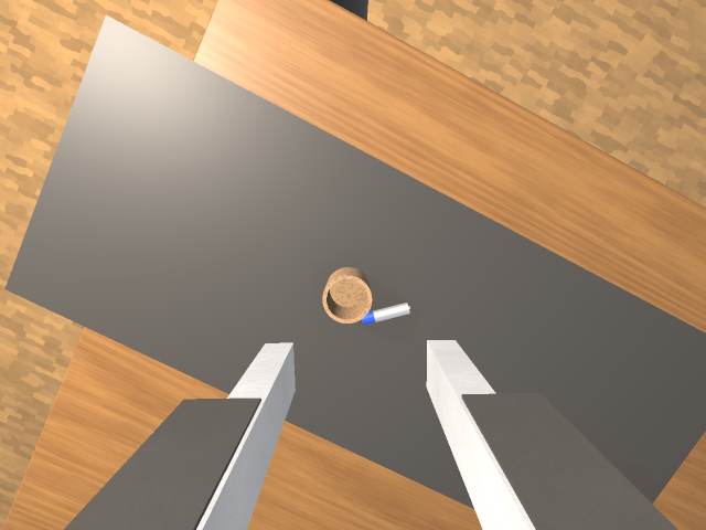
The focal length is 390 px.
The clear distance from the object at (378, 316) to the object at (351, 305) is 0.005 m.
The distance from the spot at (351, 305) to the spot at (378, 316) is 0.027 m.
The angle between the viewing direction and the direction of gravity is 10 deg.
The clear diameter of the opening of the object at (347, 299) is 0.034 m.
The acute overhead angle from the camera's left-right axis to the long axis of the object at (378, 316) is 15 deg.
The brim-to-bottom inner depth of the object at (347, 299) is 0.036 m.
